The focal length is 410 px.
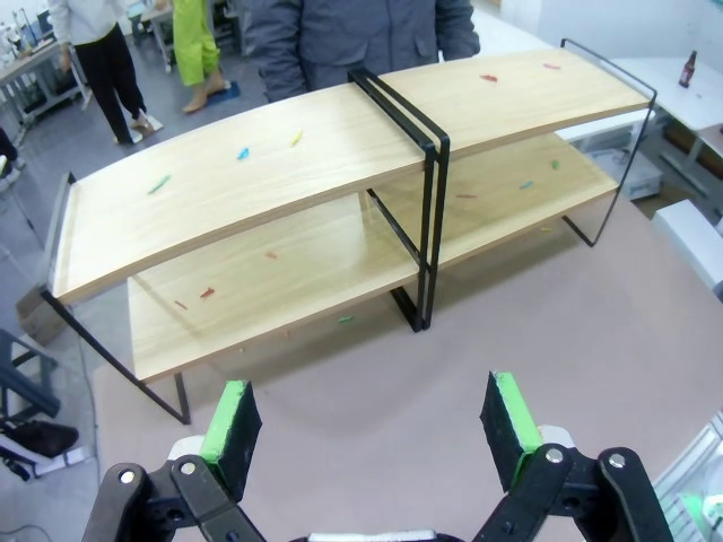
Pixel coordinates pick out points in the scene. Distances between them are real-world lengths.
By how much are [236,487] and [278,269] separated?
0.47 m

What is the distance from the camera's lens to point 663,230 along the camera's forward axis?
50.81 inches

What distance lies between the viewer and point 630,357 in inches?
23.38

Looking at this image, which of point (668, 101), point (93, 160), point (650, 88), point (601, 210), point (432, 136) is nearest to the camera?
point (432, 136)

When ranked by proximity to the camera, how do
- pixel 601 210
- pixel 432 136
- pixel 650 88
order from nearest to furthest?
pixel 432 136 → pixel 650 88 → pixel 601 210

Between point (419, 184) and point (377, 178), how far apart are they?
26.9cm

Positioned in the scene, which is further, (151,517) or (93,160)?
(93,160)

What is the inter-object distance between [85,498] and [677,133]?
3725 mm

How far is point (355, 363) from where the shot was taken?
63.4cm

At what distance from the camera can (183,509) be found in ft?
0.26

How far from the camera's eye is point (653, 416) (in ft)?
1.73

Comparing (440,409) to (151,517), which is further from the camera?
(440,409)

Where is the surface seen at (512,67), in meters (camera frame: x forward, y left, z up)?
(0.517, -0.220, 0.306)

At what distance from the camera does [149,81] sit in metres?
3.16

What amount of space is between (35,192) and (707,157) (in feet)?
15.89

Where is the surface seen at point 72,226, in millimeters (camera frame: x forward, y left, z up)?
(383, 327, 57)

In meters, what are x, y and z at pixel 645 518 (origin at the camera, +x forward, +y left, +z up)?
(0.063, -0.063, -0.054)

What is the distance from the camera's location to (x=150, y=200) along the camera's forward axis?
38.7 cm

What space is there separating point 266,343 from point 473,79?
1.687 feet

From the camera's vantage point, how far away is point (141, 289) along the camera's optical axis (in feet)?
1.80

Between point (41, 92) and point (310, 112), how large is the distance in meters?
4.76

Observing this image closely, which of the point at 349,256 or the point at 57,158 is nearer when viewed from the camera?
the point at 349,256

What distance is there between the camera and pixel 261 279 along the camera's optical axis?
0.54 m
